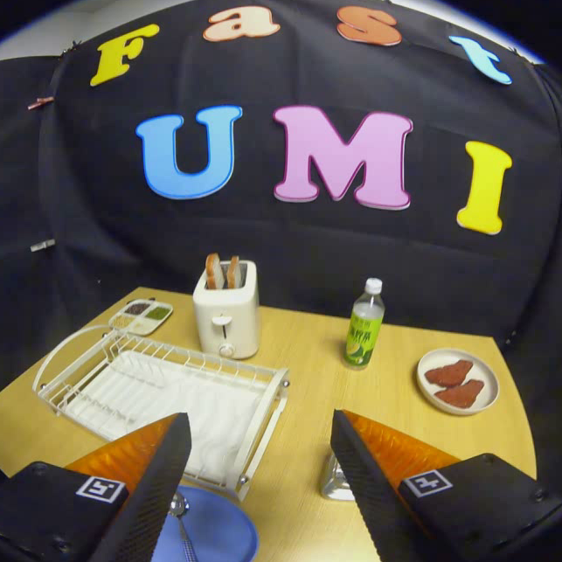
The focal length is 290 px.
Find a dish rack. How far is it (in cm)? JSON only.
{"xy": [136, 380], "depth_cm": 50.5}
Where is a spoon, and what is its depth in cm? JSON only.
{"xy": [179, 509], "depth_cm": 26.0}
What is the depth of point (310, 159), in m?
0.615
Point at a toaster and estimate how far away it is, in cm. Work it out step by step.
Position in the image: (225, 308)
Opposite edges: (195, 312), (257, 308)
Size in pixels = sqrt((257 - 195)**2 + (312 - 308)**2) = 62 px
True size ~ 11.9 cm
Distance = focal length * true size / size in pixels = 290 * 11.9 / 62 = 55.7 cm
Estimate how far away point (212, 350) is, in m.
0.570
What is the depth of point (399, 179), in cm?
58.7
